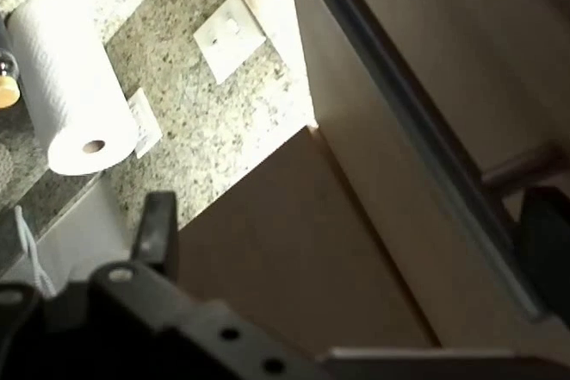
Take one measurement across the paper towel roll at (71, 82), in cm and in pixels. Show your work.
Actual size: about 16.0 cm
Endpoints: (24, 103), (111, 65)
Size in the image = sqrt((111 - 24)^2 + (103 - 65)^2) = 95 px
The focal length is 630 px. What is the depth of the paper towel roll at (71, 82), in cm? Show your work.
Depth = focal length * actual size / size in the image = 630 * 16.0 / 95 = 106.1 cm
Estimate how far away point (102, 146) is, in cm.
108.9
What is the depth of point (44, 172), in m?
1.38
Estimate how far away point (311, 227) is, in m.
0.58
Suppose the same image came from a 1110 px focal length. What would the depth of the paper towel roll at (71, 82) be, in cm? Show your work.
Depth = focal length * actual size / size in the image = 1110 * 16.0 / 95 = 186.9 cm
